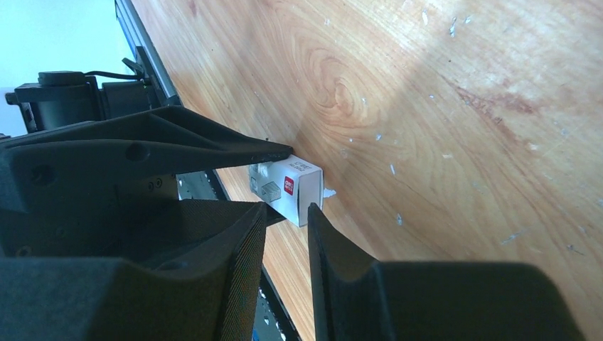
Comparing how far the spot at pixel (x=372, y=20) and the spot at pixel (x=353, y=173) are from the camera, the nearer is the spot at pixel (x=372, y=20).
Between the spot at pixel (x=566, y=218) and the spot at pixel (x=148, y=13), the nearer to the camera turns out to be the spot at pixel (x=566, y=218).
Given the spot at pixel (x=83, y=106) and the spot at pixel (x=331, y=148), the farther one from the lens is the spot at pixel (x=83, y=106).
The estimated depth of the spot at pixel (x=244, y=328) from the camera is 4 inches.
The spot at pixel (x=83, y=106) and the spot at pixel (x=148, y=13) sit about 6 inches from each other.
